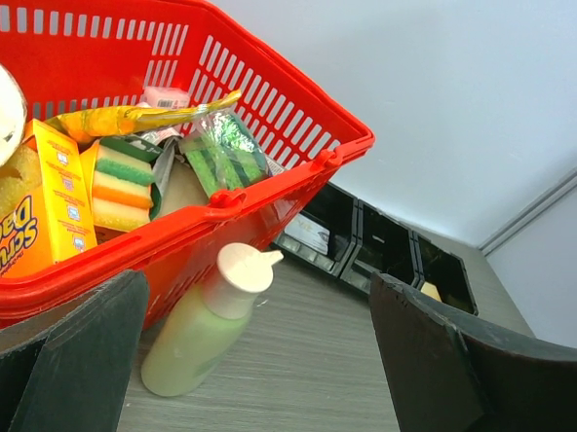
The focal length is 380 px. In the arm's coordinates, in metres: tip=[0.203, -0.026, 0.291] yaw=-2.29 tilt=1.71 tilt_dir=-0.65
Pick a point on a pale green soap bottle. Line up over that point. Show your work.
Pale green soap bottle: pixel (210, 318)
Spot straight below the gripper: below the image
Gap right in the image ≈ 0.025 m
Gap up in the image ≈ 0.085 m
Image right, in the arm's axes = (cos(yaw), sin(yaw)) = (cos(-2.29), sin(-2.29)) = (-0.659, -0.752)
Image up, in the arm's axes = (-sin(yaw), cos(yaw)) = (0.752, -0.659)
Move = gap right * image right + gap up * image up = 0.025 * (-0.659, -0.752) + 0.085 * (0.752, -0.659) = (0.047, -0.075) m
Goal = tip + move = (0.203, -0.026) + (0.047, -0.075) = (0.250, -0.101) m
Distance to move = sqrt(0.047^2 + (-0.075)^2) = 0.089 m
Lined up before moving (within 0.02 m)? 0.089 >= 0.02, so no
